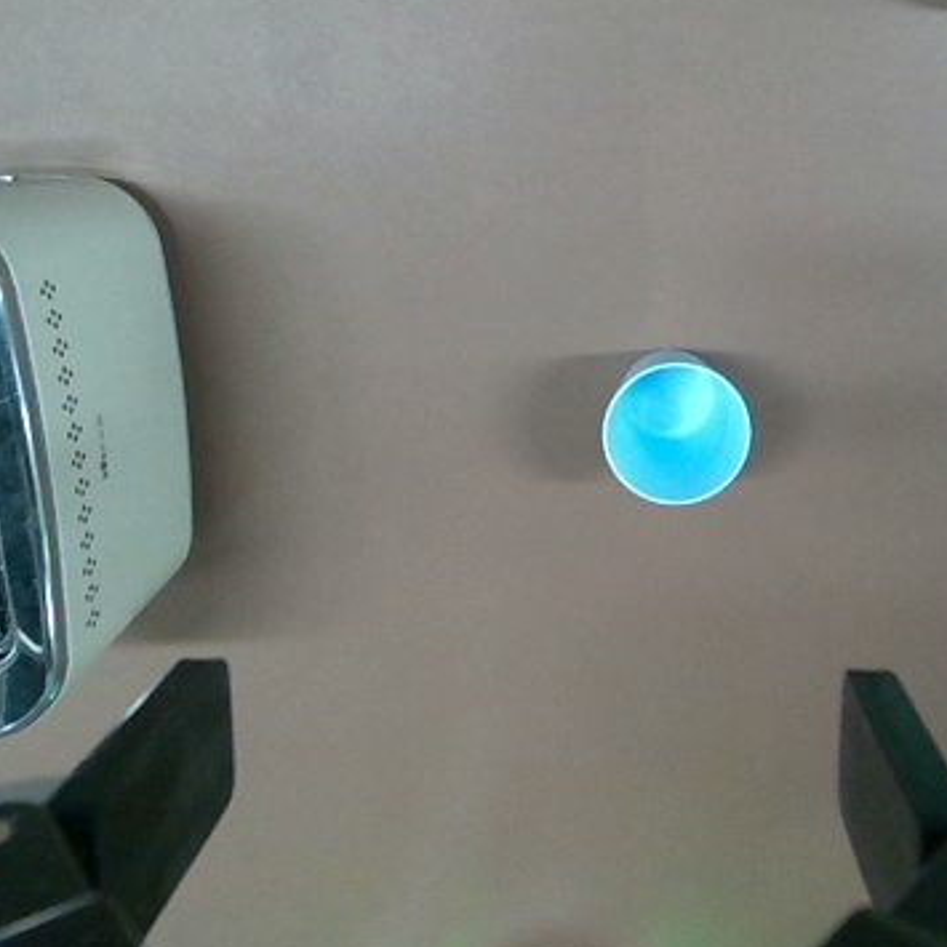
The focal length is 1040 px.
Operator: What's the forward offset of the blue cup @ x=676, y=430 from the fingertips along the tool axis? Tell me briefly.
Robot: 44.1 cm more.
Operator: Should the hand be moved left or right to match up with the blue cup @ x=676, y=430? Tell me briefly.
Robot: Easy: right.
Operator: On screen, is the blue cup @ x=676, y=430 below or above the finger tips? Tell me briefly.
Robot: The blue cup @ x=676, y=430 appears above the finger tips in the camera image.
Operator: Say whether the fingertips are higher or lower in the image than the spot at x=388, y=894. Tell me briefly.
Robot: The fingertips are higher in the image.
